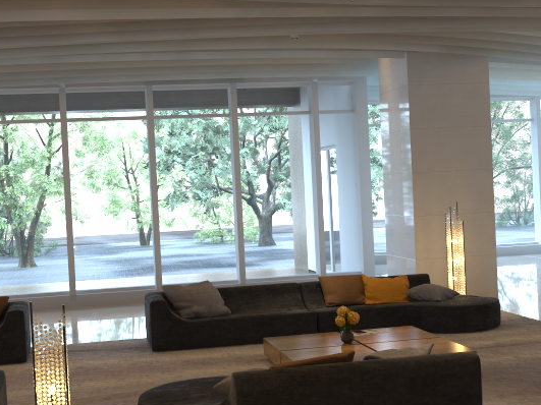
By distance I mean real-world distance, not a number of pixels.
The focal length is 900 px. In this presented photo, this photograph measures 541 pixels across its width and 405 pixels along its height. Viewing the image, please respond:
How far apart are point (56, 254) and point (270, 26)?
6195 mm

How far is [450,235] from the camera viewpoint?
11884mm

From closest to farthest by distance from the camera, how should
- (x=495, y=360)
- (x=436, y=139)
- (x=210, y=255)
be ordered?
(x=495, y=360), (x=436, y=139), (x=210, y=255)

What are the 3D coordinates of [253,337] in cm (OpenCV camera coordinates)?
(-19, 151, 1007)

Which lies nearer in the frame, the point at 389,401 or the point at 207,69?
the point at 389,401

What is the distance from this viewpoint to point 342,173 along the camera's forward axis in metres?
15.5

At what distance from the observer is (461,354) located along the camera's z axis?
6.04 m

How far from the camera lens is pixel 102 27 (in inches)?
396

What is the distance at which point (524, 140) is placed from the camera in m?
20.4

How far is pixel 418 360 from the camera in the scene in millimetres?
5948

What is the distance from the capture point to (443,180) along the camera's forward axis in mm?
13018

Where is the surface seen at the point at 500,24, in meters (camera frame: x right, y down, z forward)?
(2.66, -2.06, 10.50)

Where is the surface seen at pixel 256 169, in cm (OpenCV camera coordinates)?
(-24, -55, 1516)

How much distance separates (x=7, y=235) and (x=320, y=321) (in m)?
6.32

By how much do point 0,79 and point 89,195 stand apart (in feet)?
7.48

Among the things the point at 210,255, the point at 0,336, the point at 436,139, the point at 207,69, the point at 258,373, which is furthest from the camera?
the point at 210,255

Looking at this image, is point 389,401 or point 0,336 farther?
point 0,336

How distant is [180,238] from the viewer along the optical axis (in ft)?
48.9

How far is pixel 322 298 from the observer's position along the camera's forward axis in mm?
10897

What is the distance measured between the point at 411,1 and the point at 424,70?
411 centimetres

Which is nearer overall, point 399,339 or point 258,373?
point 258,373

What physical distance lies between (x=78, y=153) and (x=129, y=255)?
73.2 inches

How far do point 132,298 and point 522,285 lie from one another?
6.25 metres
